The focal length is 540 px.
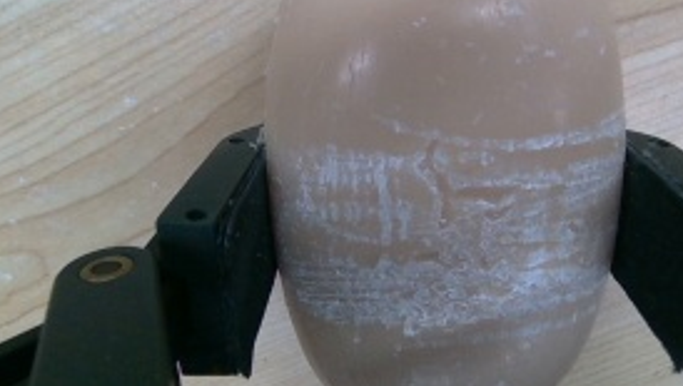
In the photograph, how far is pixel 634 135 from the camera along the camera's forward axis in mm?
84

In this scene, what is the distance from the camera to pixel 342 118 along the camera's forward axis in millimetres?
65

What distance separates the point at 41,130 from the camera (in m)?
0.118

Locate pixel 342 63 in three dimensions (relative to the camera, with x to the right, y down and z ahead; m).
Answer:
(0.000, -0.015, 0.063)

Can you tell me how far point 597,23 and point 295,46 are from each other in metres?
0.039

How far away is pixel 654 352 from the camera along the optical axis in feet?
0.446

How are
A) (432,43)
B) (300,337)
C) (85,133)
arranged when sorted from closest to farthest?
(432,43) → (300,337) → (85,133)

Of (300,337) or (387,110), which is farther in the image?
(300,337)

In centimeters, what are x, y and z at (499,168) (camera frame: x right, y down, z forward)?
(1.9, -0.3, 6.5)

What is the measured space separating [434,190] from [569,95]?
0.81 inches

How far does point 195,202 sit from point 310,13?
0.028 meters

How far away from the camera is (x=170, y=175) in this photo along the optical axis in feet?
0.397

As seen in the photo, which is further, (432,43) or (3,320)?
(3,320)

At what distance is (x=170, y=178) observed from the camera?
0.397 ft

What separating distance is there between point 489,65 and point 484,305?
0.106ft

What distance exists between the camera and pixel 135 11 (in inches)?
4.24

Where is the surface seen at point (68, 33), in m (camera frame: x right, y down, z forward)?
(-0.054, -0.032, 0.110)

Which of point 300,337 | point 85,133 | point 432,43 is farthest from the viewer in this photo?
point 85,133

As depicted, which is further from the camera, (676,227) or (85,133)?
(85,133)

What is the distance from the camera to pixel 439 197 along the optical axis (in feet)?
0.218

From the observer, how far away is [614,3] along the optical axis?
0.337ft

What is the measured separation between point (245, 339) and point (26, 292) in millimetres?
84
